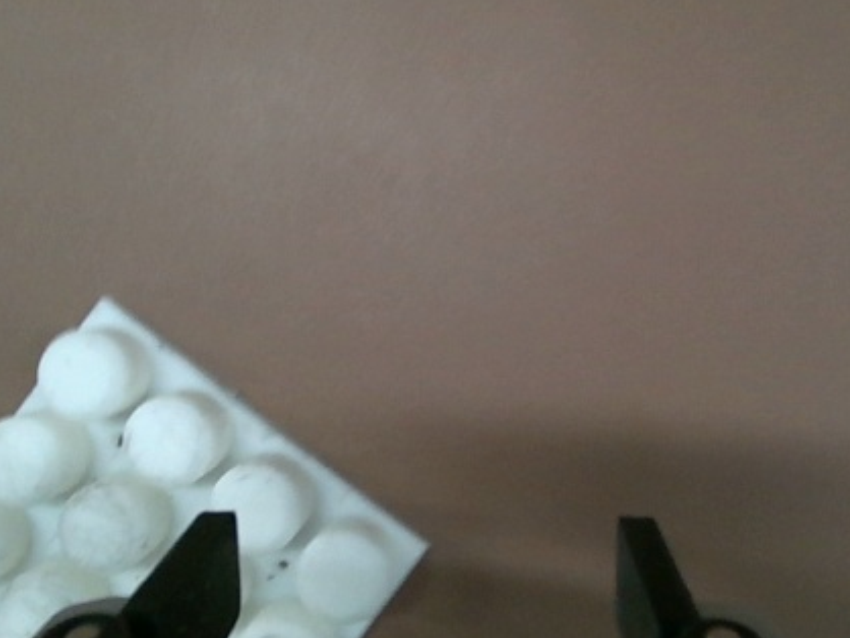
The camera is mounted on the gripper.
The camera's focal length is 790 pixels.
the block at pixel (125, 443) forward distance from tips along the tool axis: 3.0 inches.
